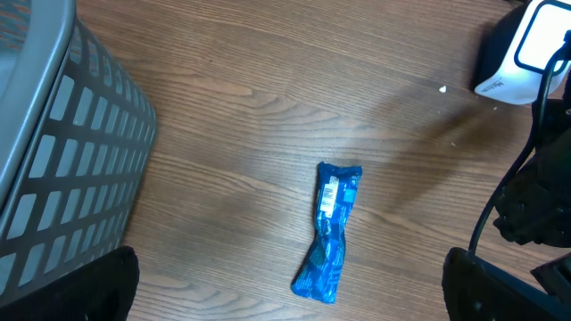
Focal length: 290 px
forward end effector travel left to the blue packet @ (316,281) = 20 cm.
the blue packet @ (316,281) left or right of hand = Right.
